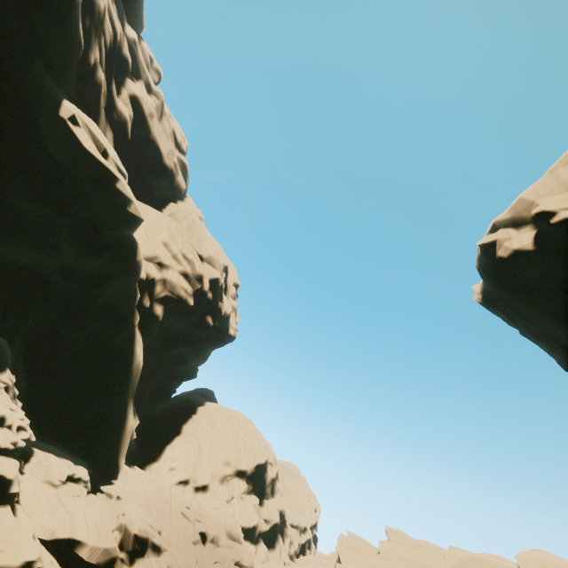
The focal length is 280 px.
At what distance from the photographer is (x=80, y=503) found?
14.1 meters

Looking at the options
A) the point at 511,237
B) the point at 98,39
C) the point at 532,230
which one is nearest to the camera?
the point at 532,230

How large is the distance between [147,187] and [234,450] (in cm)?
3652

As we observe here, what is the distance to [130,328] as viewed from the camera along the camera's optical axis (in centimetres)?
2334

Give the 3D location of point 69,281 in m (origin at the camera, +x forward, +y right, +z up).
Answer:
(18.95, -14.30, 0.15)

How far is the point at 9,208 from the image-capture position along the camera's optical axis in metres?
14.9

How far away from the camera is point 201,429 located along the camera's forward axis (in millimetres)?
32938

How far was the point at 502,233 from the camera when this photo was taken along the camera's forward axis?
575 inches

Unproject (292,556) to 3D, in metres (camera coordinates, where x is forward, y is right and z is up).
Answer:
(38.09, 1.13, -36.61)

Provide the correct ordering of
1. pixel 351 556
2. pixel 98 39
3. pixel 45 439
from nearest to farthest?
1. pixel 351 556
2. pixel 45 439
3. pixel 98 39

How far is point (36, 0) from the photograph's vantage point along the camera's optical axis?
49.4ft

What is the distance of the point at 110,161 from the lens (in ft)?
62.0

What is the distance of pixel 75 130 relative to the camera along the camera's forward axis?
16.6 m

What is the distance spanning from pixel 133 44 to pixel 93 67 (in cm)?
1609

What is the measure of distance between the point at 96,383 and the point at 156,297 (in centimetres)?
915

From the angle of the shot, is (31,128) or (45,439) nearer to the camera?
(31,128)

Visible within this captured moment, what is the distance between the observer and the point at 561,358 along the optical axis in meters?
15.0

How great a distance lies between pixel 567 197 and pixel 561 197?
218 mm

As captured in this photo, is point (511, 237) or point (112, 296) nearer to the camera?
point (511, 237)

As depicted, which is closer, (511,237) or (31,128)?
(511,237)

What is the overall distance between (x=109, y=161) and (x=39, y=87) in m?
4.59

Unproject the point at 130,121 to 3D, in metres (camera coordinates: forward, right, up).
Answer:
(33.62, -18.23, 19.28)

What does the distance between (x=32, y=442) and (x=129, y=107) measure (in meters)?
34.9
